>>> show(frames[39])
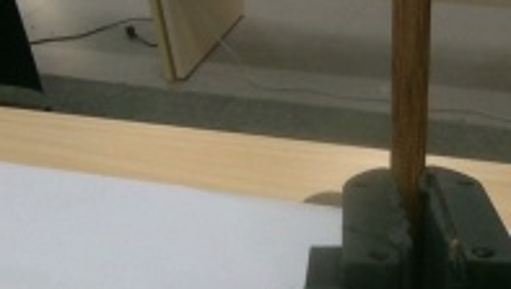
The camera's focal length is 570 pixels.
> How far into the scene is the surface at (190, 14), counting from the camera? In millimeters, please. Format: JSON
{"result_mm": 1957}
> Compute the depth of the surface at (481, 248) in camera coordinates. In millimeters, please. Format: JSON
{"result_mm": 72}
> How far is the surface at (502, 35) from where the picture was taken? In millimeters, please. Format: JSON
{"result_mm": 2081}
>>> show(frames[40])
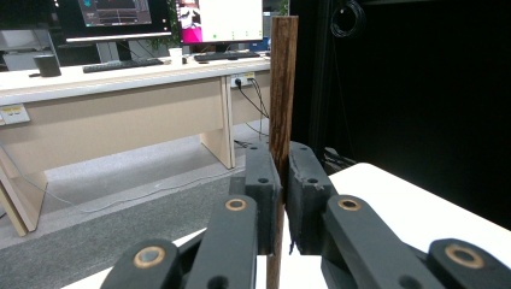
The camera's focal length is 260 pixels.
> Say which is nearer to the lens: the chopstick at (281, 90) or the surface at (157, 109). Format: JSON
{"result": "chopstick at (281, 90)"}
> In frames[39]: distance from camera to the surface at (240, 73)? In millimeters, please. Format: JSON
{"result_mm": 1971}
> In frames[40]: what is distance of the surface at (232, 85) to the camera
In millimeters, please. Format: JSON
{"result_mm": 1665}
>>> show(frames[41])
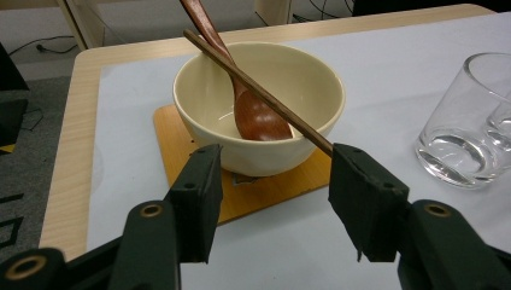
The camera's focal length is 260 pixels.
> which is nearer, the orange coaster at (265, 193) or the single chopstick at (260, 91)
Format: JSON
{"result": "single chopstick"}
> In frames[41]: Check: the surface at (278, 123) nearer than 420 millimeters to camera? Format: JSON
{"result": true}
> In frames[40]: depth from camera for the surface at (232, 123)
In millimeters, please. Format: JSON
{"result_mm": 1792}
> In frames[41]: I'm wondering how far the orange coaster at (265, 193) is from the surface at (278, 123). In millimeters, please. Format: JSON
{"result_mm": 55}
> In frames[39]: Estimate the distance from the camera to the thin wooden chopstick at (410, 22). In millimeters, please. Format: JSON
{"result_mm": 76}
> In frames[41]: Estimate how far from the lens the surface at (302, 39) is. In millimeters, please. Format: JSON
{"result_mm": 428}
